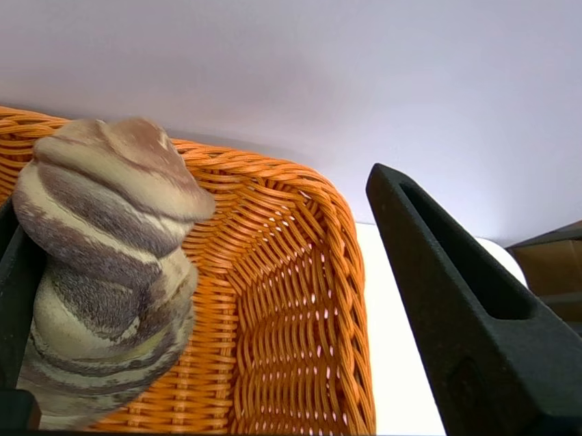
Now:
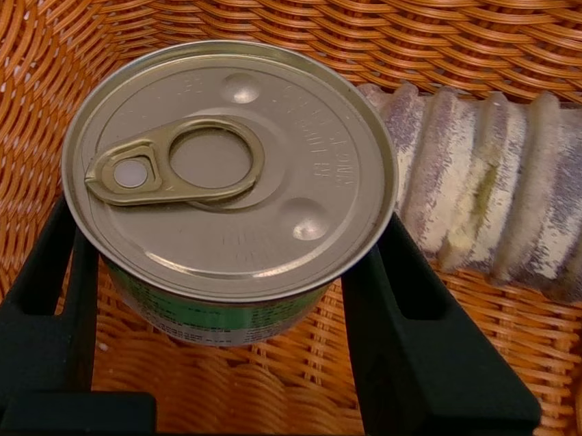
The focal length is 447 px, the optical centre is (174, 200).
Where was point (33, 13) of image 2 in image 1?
out of view
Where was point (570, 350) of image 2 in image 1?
[228, 396]
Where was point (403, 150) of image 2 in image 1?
hidden
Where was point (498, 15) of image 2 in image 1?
hidden
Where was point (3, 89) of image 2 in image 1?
out of view
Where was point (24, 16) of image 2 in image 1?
out of view
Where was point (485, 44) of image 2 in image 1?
hidden
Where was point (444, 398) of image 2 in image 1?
on the gripper
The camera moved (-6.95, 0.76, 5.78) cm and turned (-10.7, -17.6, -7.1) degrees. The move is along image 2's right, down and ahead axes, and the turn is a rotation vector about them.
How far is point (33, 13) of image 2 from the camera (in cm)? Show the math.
Match in image 1: out of view, so can't triangulate
Estimated depth ~ 16.8 cm
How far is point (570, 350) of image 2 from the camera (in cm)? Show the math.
Match in image 1: (228, 396)
Lens distortion: small
Corrected for the turn = (228, 396) rotated by (10.7, 17.6, 7.1) degrees = (348, 327)
Shift in x = 348 - 570 = -222 px
Pixels from centre = 348 - 174 = 174 px
Depth = (focal length * move right - pixels from centre * move ahead) / shift = (447 * (-6.95) - 174 * 5.78) / (-222) = (-3106.65 - 1005.72) / (-222) = -4112.37 / (-222) = 18.5 cm
